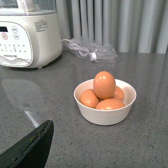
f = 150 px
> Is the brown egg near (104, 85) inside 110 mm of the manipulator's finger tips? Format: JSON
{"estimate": false}
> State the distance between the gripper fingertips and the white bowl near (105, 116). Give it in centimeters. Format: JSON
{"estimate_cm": 14.9}
